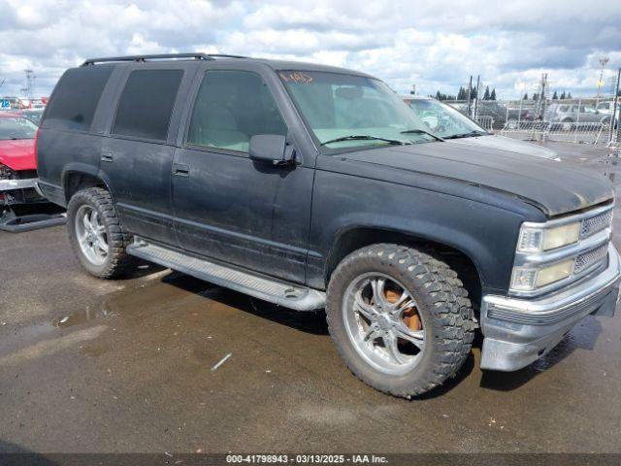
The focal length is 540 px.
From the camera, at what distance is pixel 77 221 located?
541 centimetres

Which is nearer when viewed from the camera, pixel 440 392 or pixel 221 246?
pixel 440 392

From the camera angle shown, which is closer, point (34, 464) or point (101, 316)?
point (34, 464)

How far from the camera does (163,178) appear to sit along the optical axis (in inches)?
169

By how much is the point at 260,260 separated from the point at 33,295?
2.49 m

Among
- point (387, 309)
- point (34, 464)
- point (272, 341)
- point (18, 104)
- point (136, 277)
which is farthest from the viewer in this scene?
point (18, 104)

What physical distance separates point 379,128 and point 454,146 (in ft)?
1.92

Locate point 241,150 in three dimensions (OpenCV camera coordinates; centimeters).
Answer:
(-50, -59, 386)

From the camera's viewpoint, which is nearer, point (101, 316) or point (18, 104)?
point (101, 316)

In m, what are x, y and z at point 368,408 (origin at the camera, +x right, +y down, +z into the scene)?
(0.34, 1.04, 3.18)

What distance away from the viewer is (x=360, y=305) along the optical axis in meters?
3.39

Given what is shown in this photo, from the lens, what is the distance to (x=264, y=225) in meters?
3.72

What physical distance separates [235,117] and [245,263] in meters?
1.09

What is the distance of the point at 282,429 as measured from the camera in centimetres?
296

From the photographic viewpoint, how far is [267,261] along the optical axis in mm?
3828

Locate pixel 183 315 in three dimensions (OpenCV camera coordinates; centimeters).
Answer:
(-107, 69, 451)

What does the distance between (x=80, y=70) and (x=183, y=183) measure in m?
2.30

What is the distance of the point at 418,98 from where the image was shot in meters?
8.74

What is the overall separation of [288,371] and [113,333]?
4.93 ft

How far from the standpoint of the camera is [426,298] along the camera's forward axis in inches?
118

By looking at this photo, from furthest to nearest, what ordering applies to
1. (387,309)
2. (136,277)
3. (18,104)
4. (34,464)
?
(18,104)
(136,277)
(387,309)
(34,464)

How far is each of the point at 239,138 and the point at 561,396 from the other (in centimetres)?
275

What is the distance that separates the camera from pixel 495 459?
272cm
